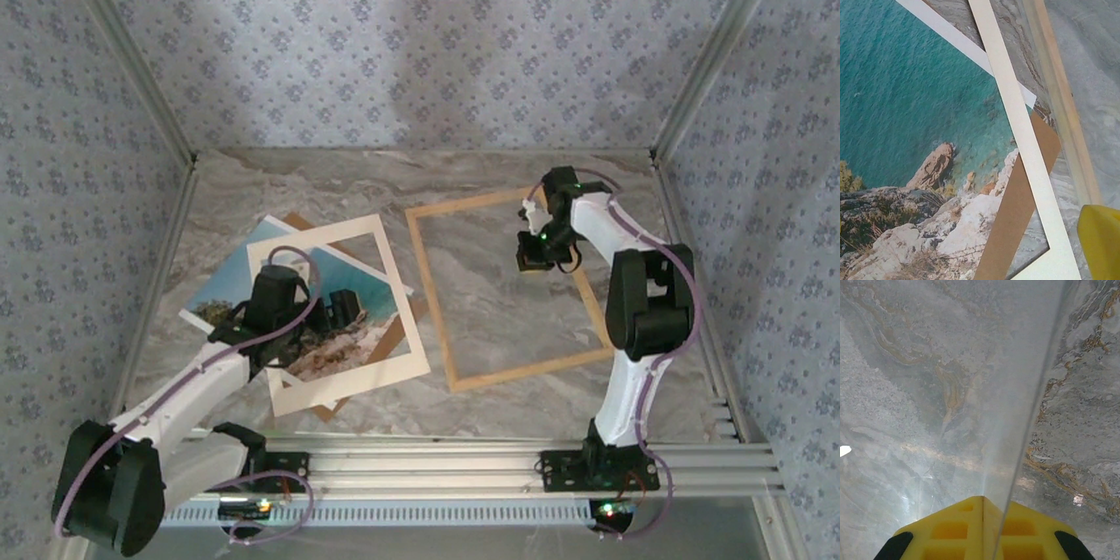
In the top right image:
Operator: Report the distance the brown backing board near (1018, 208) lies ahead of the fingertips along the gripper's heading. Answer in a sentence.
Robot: To be level with the brown backing board near (1018, 208), the gripper must still advance 0.097 m.
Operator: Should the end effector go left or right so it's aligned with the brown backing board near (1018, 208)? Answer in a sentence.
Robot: In the photo, the brown backing board near (1018, 208) is found to the right of the gripper.
